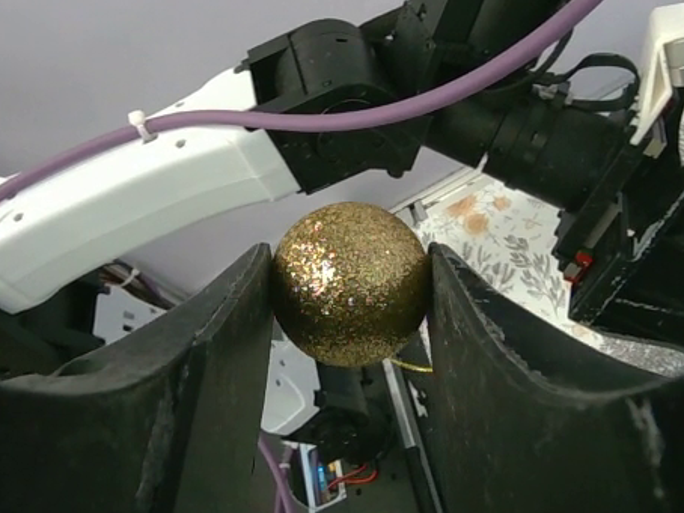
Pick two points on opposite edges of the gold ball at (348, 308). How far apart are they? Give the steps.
True size: about 3.7 cm
Edges: (344, 366), (357, 203)
Size in the image = sqrt((357 - 344)^2 + (366 - 203)^2) = 164 px
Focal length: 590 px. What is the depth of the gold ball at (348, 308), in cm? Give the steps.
Depth = focal length * true size / size in the image = 590 * 3.7 / 164 = 13.3 cm
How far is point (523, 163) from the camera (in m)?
0.31
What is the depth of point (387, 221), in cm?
13.7
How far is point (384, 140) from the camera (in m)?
0.29
